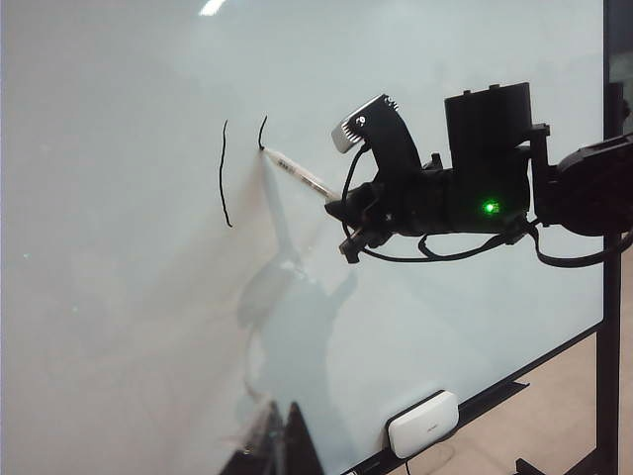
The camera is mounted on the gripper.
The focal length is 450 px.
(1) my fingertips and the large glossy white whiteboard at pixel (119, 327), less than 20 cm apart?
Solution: No
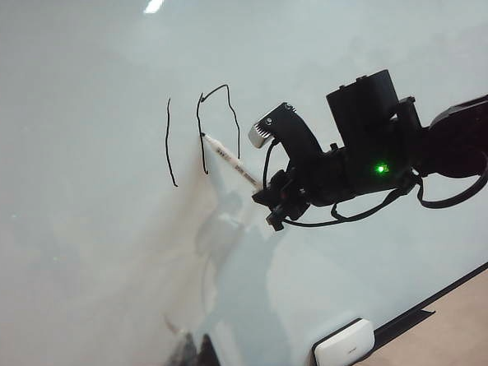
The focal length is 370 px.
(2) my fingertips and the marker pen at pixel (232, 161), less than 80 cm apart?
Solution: Yes
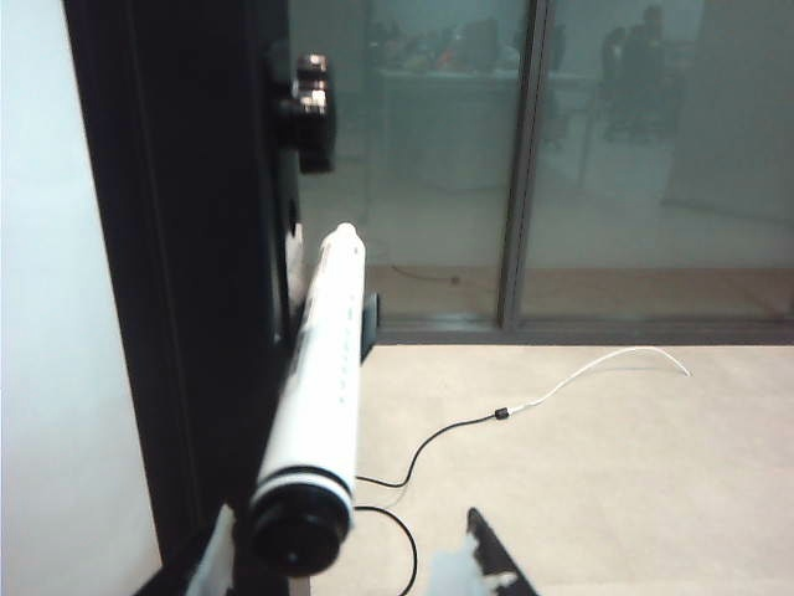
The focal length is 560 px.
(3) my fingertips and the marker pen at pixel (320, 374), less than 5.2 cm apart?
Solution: Yes
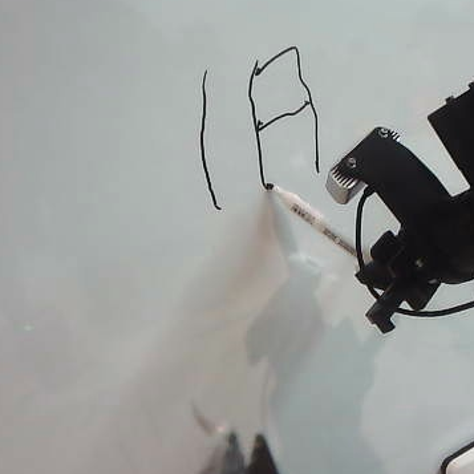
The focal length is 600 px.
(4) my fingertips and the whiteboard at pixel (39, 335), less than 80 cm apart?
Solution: Yes
